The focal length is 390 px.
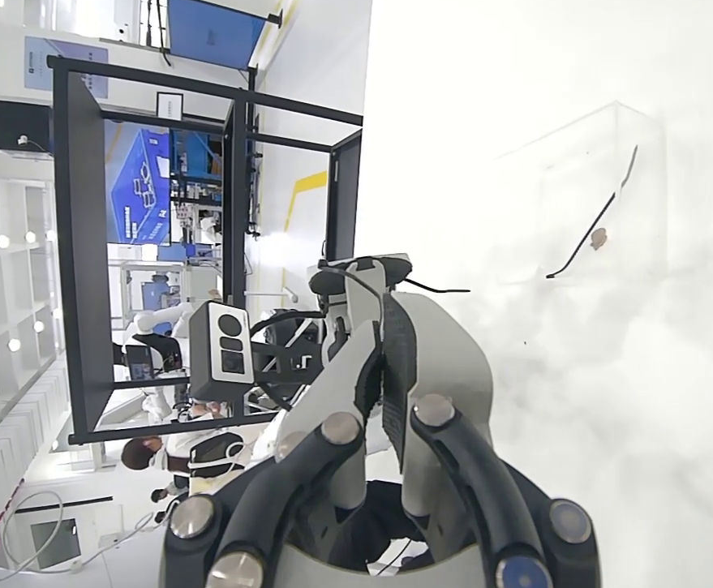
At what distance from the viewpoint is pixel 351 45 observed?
1934 millimetres

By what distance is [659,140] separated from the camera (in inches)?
8.05

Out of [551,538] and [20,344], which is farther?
[20,344]

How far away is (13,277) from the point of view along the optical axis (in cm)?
370.9

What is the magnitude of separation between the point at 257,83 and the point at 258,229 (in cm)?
137.0

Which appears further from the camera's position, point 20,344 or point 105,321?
point 20,344

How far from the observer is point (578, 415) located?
25.6cm

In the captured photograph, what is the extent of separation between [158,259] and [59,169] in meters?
3.408

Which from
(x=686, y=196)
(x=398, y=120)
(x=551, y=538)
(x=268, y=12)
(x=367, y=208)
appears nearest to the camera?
(x=551, y=538)

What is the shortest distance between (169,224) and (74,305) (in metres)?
3.238

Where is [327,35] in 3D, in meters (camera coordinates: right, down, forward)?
(-0.184, -1.516, 2.273)

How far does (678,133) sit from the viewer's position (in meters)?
0.194

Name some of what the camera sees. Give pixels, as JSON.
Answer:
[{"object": "zip tie", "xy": [455, 291]}, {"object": "clear plastic bag", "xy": [618, 139]}]

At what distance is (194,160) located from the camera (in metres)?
3.608

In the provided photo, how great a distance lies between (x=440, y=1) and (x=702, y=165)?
363 millimetres

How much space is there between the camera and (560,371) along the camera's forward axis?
0.271m

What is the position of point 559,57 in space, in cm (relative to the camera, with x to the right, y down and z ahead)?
(15.0, -17.6, 27.0)

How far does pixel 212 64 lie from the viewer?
3.433m
